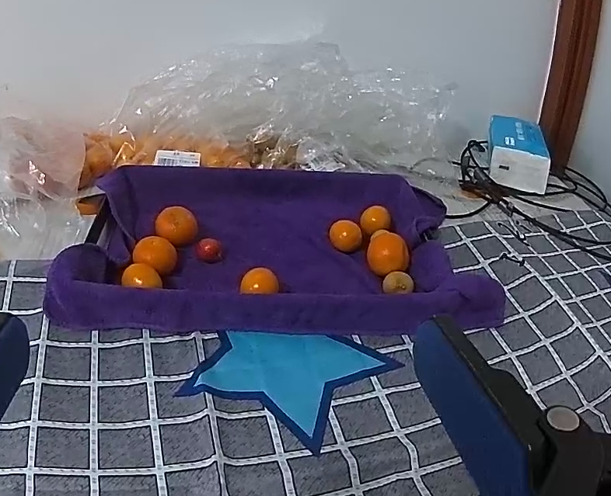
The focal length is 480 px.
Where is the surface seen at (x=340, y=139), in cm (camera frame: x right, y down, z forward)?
(4.4, -13.2, 57.8)

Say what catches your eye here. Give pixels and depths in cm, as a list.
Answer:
- purple towel-lined tray [269, 304]: 37.0 cm
- checked cloth [151, 435]: 29.4 cm

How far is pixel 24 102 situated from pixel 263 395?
0.507 m

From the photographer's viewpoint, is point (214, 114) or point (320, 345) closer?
point (320, 345)

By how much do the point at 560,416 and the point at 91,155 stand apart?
574mm

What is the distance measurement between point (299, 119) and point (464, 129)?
0.313 m

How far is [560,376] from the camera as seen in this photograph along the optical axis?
1.189 feet

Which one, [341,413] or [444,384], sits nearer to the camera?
[444,384]

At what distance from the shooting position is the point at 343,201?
53.8cm

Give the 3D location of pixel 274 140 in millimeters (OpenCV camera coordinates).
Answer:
(-38, -132, 581)

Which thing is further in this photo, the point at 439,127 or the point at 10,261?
the point at 439,127

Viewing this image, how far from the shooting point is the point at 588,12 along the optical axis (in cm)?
61.0

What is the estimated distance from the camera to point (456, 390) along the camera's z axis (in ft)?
0.317

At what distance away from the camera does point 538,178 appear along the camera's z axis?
0.603m

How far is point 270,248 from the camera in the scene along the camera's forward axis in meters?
0.466

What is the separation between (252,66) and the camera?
0.559 metres

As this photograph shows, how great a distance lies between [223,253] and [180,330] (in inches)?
4.12

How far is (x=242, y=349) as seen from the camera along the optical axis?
36.8 centimetres
